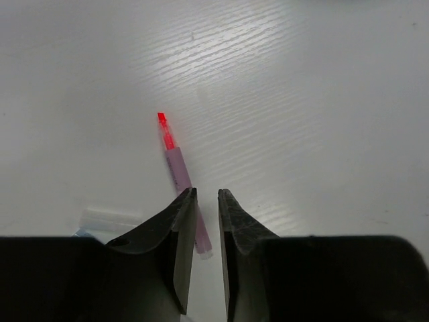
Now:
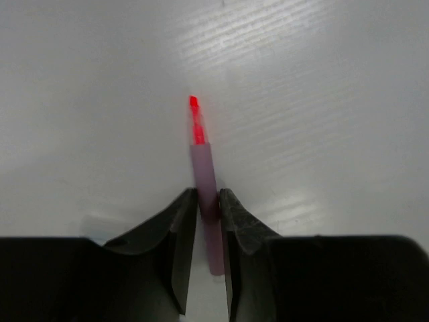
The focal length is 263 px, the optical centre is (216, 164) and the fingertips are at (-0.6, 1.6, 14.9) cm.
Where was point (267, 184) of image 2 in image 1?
[233, 177]
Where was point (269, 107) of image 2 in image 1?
[232, 116]
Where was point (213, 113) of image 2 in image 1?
[188, 122]
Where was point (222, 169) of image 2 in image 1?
[194, 167]
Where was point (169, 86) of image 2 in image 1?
[152, 102]
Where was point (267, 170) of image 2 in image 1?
[233, 166]
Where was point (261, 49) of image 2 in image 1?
[223, 72]
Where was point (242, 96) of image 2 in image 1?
[211, 108]
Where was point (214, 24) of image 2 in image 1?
[186, 54]
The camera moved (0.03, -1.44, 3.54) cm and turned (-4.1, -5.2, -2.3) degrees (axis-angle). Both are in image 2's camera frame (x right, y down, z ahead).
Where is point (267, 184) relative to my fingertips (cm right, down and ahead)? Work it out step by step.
Same point in image 1: (233, 177)
Lens distortion: small
With the camera's turn undone = (233, 177) rotated by (4.1, 5.2, 2.3) degrees = (257, 159)
Shift in y = 159 − 184 = -25 px
Pixels from centre = 159 − 164 = -5 px
Depth = (focal length × move down − pixels from centre × move ahead) / shift = (263 × (-1.44) − (-5) × 3.54) / (-25) = (-378.72 − (-17.7)) / (-25) = -361.02 / (-25) = 14.4 cm
Right of the camera = (x − centre x) × depth / focal length = (267 − 216) × 14.4 / 263 = 2.8 cm
Down from the camera = (y − centre y) × depth / focal length = (184 − 164) × 14.4 / 263 = 1.1 cm
Offset = (right, down, depth) − fingertips = (2.8, 1.1, 14.4) − (-0.6, 1.6, 14.9) = (3.4, -0.5, -0.5) cm
Between the fingers? maybe
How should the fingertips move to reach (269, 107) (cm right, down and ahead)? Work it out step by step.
Same point in image 1: (232, 116)
Lens distortion: small
With the camera's turn undone = (232, 116) rotated by (4.1, 5.2, 2.3) degrees = (259, 97)
Shift in x = 259 − 269 = -10 px
Pixels from centre = 259 − 216 = 43 px
Depth = (focal length × move right − pixels from centre × move ahead) / shift = (263 × 0.03 − 43 × 3.54) / (-10) = (7.89 − 152.22) / (-10) = -144.33 / (-10) = 14.4 cm
Right of the camera = (x − centre x) × depth / focal length = (269 − 216) × 14.4 / 263 = 2.9 cm
Down from the camera = (y − centre y) × depth / focal length = (107 − 164) × 14.4 / 263 = -3.1 cm
Offset = (right, down, depth) − fingertips = (2.9, -3.1, 14.4) − (-0.6, 1.6, 14.9) = (3.5, -4.7, -0.5) cm
Between the fingers? no
